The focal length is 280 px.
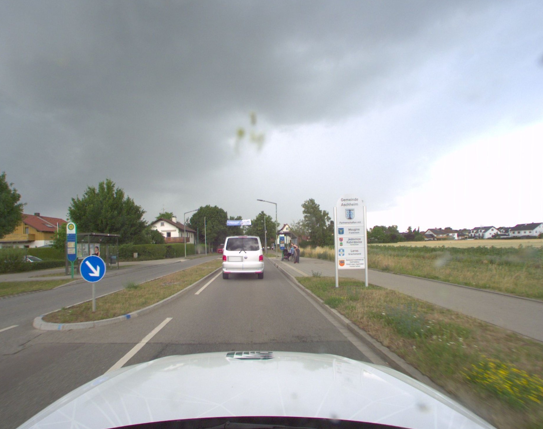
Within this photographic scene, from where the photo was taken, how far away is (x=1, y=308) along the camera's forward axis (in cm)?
693

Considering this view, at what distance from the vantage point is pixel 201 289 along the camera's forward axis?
9.56 m

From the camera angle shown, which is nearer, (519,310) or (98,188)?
(519,310)

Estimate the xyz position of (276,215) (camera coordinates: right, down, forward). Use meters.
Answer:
(0.39, 0.16, 31.30)

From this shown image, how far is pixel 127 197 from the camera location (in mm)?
23674

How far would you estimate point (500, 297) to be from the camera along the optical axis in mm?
7661

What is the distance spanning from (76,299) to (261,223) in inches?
1865

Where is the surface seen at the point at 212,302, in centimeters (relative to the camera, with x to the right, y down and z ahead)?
(-160, 232, 730)

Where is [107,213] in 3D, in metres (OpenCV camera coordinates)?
(-12.47, -0.11, 20.57)

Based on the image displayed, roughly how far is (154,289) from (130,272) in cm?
1063

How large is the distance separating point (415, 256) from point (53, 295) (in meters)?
29.7

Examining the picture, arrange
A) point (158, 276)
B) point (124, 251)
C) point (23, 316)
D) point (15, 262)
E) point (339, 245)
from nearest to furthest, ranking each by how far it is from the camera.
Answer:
point (23, 316) → point (339, 245) → point (158, 276) → point (15, 262) → point (124, 251)

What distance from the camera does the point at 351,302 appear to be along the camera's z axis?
6.39 metres

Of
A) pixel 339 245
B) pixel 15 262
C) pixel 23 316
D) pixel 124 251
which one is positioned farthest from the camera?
pixel 124 251

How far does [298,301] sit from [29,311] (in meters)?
6.83

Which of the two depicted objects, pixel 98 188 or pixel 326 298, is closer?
pixel 326 298

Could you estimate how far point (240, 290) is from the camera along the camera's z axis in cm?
940

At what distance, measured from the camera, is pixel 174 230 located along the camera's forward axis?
208ft

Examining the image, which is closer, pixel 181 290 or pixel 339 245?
pixel 181 290

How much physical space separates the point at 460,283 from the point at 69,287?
49.3 ft

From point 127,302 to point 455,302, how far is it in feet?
26.3

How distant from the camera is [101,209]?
69.8ft

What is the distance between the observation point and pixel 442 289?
8.88 meters
